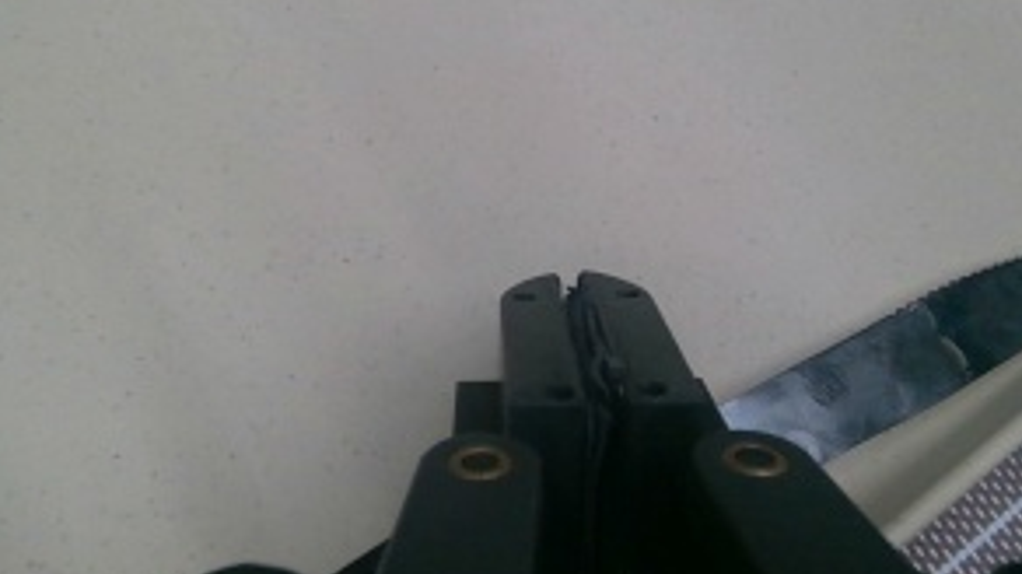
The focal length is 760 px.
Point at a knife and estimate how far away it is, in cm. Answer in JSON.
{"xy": [932, 348], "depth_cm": 12.3}
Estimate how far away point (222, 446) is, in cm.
10.3
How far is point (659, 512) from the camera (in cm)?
7.5
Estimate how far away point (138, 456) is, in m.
0.101
